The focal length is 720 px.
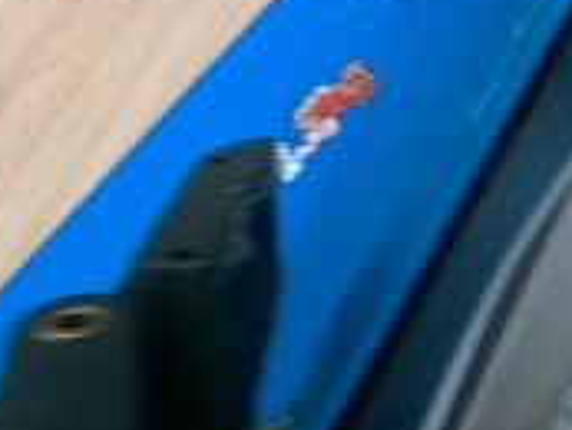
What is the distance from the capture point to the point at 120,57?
260 millimetres

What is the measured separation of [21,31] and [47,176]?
0.242 ft

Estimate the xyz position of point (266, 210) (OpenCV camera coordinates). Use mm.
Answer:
(-2, -1, 95)

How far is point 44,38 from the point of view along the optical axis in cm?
28.1

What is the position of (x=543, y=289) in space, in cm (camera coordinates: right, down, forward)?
(3.0, 0.9, 7.9)

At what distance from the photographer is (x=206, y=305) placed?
7.9cm

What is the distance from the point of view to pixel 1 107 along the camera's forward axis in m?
0.272

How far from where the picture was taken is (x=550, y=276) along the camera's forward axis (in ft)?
0.258

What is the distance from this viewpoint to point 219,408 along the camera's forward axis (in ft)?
0.271

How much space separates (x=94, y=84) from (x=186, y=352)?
196mm

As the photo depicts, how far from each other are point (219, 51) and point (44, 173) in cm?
7.0

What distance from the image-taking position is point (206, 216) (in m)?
0.089

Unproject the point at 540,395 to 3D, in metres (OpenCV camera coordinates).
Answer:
(0.030, 0.021, 0.080)

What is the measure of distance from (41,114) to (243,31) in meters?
0.083

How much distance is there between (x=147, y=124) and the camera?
0.241 meters

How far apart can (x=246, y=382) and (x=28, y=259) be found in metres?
0.161

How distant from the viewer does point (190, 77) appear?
24.3 cm
